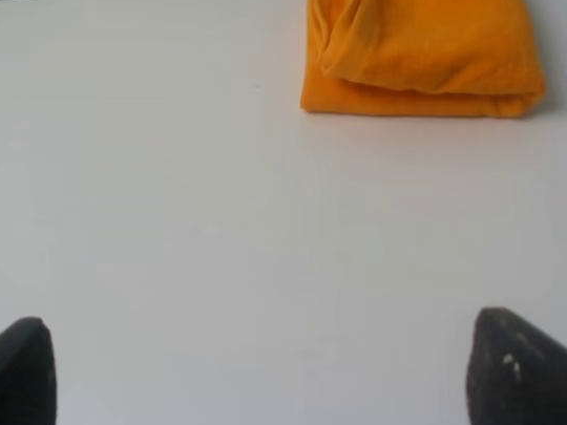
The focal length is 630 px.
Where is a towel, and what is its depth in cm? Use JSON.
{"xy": [423, 33], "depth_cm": 46.9}
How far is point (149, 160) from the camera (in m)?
0.48
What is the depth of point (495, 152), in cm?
47.3
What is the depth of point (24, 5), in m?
0.62
